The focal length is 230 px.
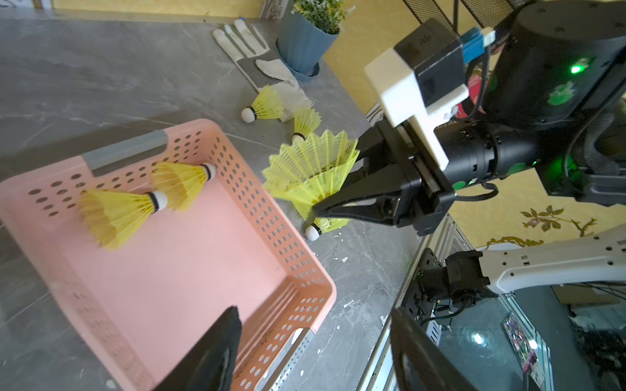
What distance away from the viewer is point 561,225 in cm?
59.8

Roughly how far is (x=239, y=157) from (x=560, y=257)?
1.635ft

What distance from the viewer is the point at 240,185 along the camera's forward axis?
344mm

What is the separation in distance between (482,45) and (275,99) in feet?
1.24

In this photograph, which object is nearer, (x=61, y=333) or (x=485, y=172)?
(x=485, y=172)

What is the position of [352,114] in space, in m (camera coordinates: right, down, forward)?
(0.116, -0.227, 0.675)

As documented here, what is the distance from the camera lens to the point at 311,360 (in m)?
0.35

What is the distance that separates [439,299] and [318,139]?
1.614 feet

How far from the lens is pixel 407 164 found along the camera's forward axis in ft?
0.57

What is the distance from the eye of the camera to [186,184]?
0.29 metres

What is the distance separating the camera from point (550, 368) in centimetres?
71.6

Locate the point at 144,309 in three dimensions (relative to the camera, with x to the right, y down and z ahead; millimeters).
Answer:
(-195, 123, 264)

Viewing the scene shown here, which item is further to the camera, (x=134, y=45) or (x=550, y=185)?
(x=134, y=45)

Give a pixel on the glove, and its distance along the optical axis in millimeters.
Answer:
[260, 64], 524 millimeters

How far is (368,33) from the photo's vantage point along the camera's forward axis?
26.31 inches

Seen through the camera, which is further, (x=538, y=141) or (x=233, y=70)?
(x=233, y=70)

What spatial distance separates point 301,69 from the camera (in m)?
0.59

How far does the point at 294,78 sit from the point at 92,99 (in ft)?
1.29
